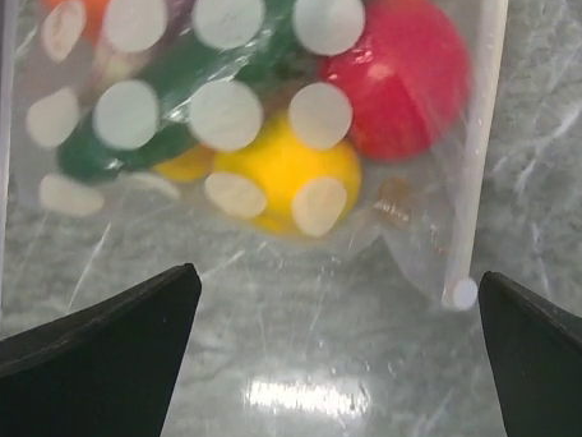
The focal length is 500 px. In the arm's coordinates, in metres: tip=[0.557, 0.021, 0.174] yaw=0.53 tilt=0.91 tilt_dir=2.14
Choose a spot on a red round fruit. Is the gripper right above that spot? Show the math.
Red round fruit: at (403, 78)
Where the gripper would land: (361, 260)
Gap right in the image ≈ 0.023 m
Gap up in the image ≈ 0.084 m
Image right, in the arm's axes = (cos(yaw), sin(yaw)) = (cos(0.53), sin(0.53)) = (0.863, 0.506)
Image up, in the arm's axes = (-sin(yaw), cos(yaw)) = (-0.506, 0.863)
Move = gap right · image right + gap up · image up = 0.023 · (0.863, 0.506) + 0.084 · (-0.506, 0.863) = (-0.023, 0.084) m
New position = tip + move = (0.557, 0.021) + (-0.023, 0.084) = (0.534, 0.105) m
Length of the move = √((-0.023)² + 0.084²) = 0.087 m
Lined up (within 0.02 m)? 0.087 ≥ 0.02, so no
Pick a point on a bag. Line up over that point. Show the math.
Bag: at (282, 73)
Where the gripper would land: (361, 260)
Gap right in the image ≈ -0.029 m
Gap up in the image ≈ 0.082 m
Image right, in the arm's axes = (cos(yaw), sin(yaw)) = (cos(0.53), sin(0.53)) = (0.863, 0.506)
Image up, in the arm's axes = (-sin(yaw), cos(yaw)) = (-0.506, 0.863)
Move = gap right · image right + gap up · image up = -0.029 · (0.863, 0.506) + 0.082 · (-0.506, 0.863) = (-0.067, 0.056) m
New position = tip + move = (0.557, 0.021) + (-0.067, 0.056) = (0.490, 0.077) m
Length of the move = √((-0.067)² + 0.056²) = 0.087 m
Lined up before moving (within 0.02 m)? 0.087 ≥ 0.02, so no
